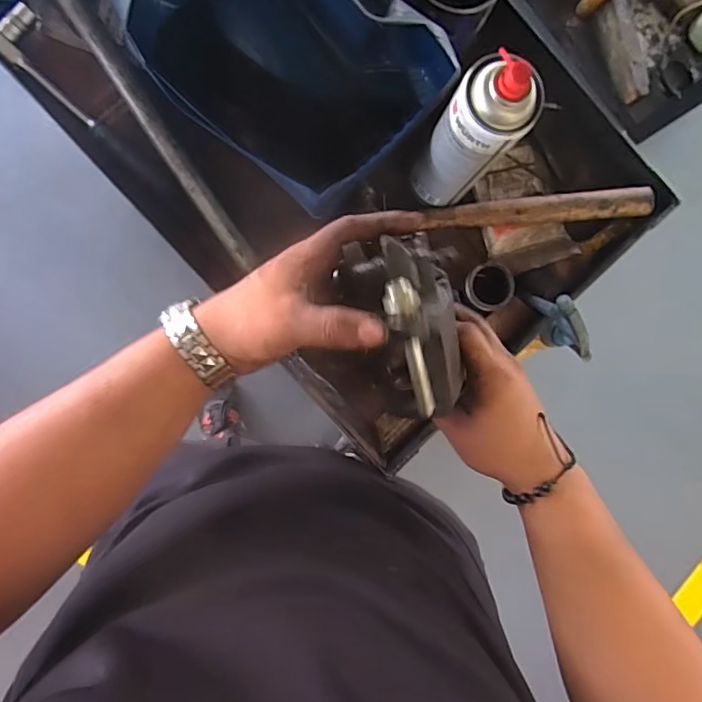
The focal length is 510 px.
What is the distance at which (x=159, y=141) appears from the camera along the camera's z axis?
20.57 inches

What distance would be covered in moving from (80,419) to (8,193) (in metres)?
1.391

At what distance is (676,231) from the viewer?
1.603 metres

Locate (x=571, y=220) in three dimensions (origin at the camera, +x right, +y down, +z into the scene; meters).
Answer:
(0.246, -0.145, 0.571)

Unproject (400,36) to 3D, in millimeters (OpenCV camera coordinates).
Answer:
(51, -325, 529)

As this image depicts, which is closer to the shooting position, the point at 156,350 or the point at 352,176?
the point at 156,350

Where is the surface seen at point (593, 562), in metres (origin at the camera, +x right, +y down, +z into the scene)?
(0.166, 0.144, 0.349)

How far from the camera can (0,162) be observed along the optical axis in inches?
52.45

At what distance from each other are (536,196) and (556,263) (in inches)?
3.08

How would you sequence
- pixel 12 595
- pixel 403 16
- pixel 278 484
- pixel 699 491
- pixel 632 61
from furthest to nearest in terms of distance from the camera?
pixel 699 491
pixel 632 61
pixel 403 16
pixel 278 484
pixel 12 595

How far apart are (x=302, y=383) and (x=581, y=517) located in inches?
11.85

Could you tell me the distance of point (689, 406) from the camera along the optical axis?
165.0cm

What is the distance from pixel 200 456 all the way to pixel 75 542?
199 mm

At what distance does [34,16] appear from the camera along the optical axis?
525 mm

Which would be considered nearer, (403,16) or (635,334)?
(403,16)

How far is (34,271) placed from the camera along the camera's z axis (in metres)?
1.481

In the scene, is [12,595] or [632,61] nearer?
[12,595]

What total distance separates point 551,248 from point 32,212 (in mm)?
1412

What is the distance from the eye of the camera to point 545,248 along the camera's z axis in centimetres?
58.1

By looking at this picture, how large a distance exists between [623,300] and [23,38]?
5.915 feet

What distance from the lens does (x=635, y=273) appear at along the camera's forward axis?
1.730m

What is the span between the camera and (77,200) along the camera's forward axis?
1.449 m

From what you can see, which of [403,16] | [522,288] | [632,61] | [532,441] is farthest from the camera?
[632,61]
